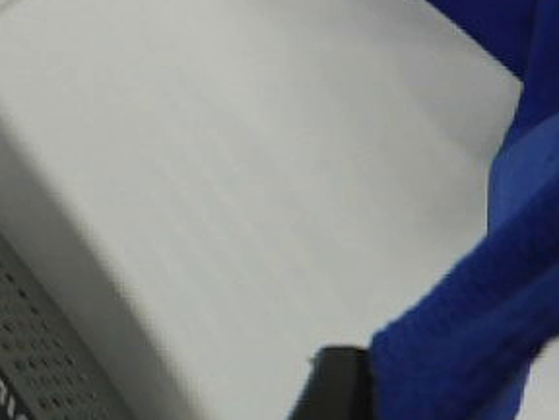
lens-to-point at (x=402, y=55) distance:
474 millimetres
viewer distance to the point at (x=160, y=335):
495 millimetres
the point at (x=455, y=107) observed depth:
462 millimetres
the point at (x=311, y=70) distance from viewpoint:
489 millimetres
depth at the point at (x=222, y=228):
492 millimetres
